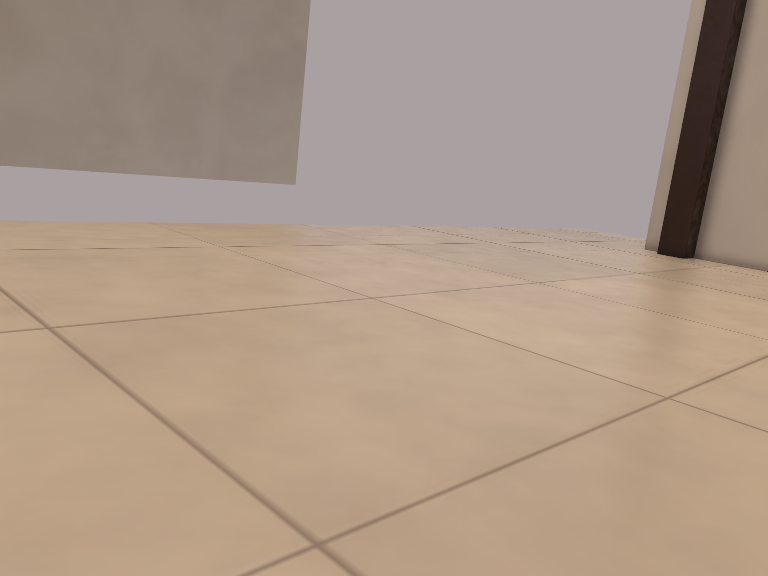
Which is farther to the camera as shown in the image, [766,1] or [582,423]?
[766,1]

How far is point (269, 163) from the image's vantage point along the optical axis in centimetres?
324.6

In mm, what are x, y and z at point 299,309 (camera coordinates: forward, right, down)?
(758, -99, 25)

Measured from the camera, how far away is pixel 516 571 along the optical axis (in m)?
0.305

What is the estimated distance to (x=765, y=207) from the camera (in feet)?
5.702

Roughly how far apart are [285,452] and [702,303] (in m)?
0.947

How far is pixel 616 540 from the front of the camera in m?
0.341

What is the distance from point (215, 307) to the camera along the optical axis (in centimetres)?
72.5

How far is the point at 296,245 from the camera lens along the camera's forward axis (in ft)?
4.133

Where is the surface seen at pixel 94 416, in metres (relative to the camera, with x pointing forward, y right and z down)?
(0.418, -0.188, 0.083)

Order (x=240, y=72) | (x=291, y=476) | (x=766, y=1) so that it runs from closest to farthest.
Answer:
1. (x=291, y=476)
2. (x=766, y=1)
3. (x=240, y=72)

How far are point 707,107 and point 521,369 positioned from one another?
1.482 m

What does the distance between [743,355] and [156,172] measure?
8.526ft

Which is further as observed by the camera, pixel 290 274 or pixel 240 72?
pixel 240 72

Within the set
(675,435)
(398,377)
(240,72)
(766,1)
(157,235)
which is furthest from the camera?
(240,72)

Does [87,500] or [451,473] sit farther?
[451,473]

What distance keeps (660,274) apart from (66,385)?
1.294 metres

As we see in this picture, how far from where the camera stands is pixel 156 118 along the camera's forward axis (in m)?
2.805

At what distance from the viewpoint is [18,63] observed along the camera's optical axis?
2.406m

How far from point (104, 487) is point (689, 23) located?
202.1 centimetres

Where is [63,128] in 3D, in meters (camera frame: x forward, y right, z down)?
(2.560, -1.272, -0.633)

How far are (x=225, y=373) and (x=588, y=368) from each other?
0.359 meters

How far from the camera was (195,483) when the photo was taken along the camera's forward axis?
1.151 feet
